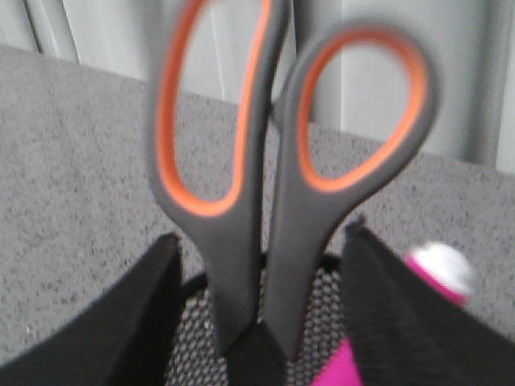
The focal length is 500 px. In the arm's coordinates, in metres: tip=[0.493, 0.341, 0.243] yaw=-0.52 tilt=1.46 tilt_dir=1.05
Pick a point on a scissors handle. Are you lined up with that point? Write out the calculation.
Scissors handle: pixel (314, 202)
Spot straight below the gripper: (279, 372)
Error right in the image ≈ 0.014 m
Error up in the image ≈ 0.023 m
Image right, in the arm's axes = (cos(yaw), sin(yaw)) = (cos(-0.52), sin(-0.52)) = (0.868, -0.497)
Image up, in the arm's axes = (-sin(yaw), cos(yaw)) = (0.497, 0.868)
Move = error right · image right + error up · image up = 0.014 · (0.868, -0.497) + 0.023 · (0.497, 0.868) = (0.024, 0.013) m
Goal = tip + move = (0.493, 0.341) + (0.024, 0.013) = (0.517, 0.354) m
Length of the move = √(0.024² + 0.013²) = 0.027 m
Lined up (within 0.02 m)? 0.027 ≥ 0.02, so no
